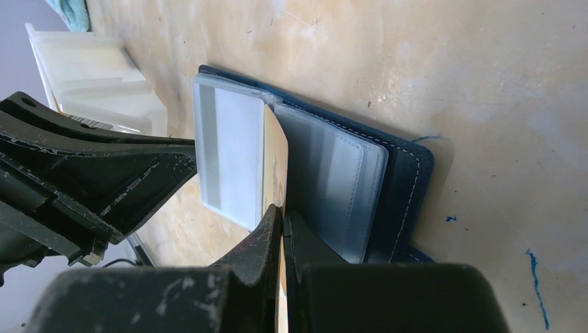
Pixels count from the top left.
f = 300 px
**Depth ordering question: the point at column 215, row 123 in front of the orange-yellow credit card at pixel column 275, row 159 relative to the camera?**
No.

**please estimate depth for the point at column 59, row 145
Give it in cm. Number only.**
16.8

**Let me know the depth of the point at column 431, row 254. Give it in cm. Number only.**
10.9

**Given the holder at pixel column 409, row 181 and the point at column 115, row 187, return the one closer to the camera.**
holder at pixel column 409, row 181

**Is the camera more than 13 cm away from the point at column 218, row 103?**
Yes.

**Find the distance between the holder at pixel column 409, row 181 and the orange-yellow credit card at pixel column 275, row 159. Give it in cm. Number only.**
7.3

